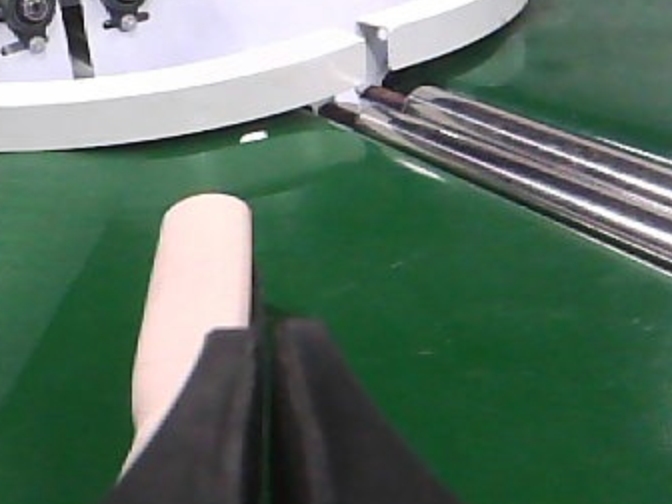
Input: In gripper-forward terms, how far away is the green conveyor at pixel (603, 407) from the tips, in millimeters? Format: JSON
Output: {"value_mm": 203}
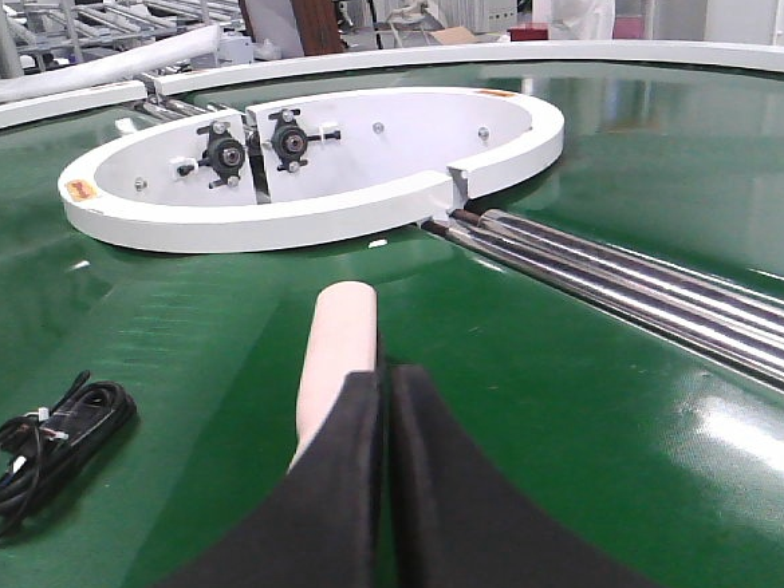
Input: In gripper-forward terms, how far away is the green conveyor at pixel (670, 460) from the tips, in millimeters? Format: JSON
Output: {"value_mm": 174}
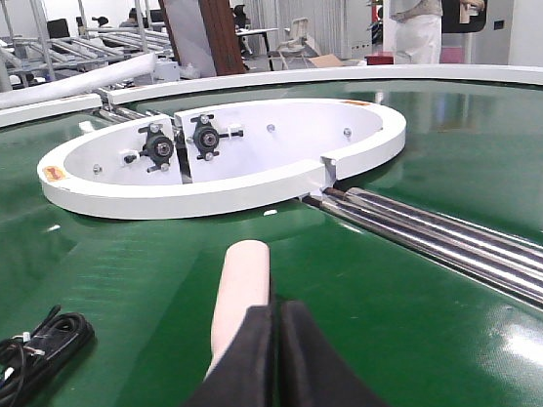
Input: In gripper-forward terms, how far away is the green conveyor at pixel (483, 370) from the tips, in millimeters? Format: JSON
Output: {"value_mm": 174}
